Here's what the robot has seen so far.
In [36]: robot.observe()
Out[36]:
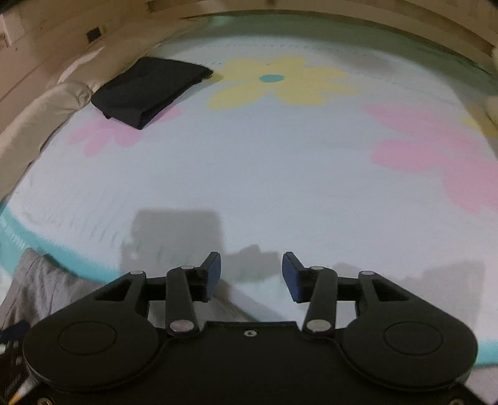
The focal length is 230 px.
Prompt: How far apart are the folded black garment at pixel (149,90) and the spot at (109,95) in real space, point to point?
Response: about 0.118 meters

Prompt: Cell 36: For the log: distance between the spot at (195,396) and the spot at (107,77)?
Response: about 0.743 meters

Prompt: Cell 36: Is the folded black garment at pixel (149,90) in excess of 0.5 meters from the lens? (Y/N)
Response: N

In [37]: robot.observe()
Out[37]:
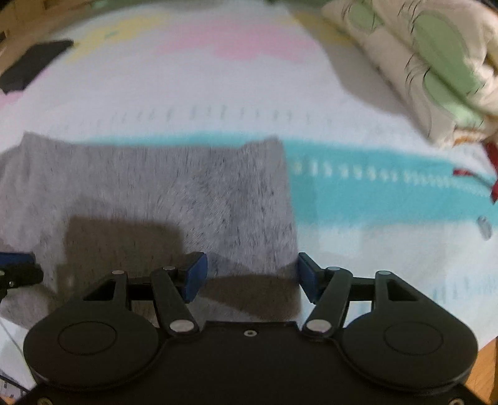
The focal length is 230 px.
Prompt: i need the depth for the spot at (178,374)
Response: about 0.041 meters

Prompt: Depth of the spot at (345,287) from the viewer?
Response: about 0.084 meters

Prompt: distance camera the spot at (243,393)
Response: about 0.037 meters

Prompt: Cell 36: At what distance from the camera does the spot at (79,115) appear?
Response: about 0.442 meters

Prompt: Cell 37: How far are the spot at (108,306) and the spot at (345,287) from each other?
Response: about 0.086 meters

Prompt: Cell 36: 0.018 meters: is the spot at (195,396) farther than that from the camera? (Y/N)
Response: Y

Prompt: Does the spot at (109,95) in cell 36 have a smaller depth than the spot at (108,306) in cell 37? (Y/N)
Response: N

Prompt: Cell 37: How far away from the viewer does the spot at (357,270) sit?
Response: about 0.180 meters

